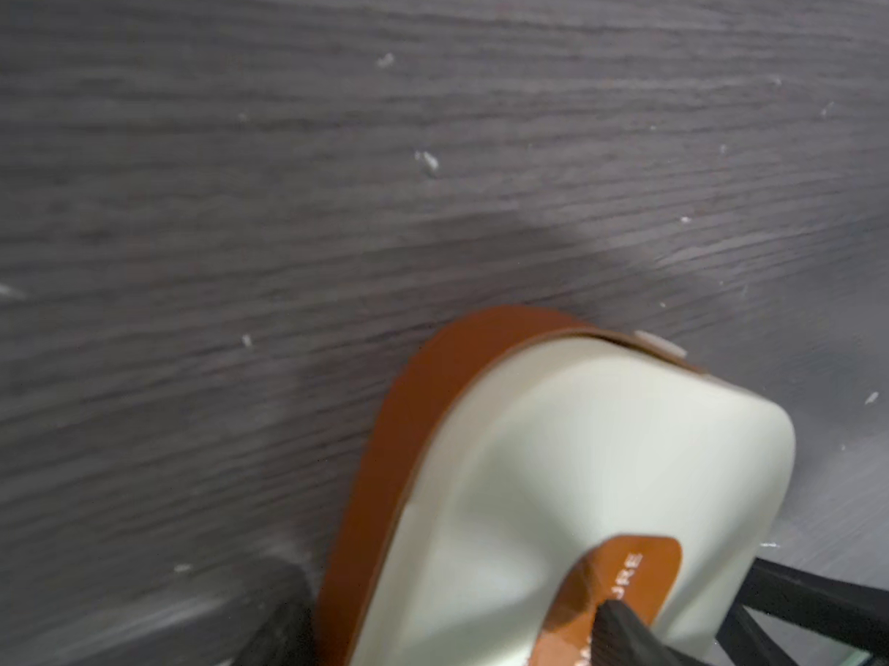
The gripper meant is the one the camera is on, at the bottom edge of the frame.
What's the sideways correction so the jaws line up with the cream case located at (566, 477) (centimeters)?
2.0cm to the right
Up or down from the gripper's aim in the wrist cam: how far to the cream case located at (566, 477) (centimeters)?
3.5cm up
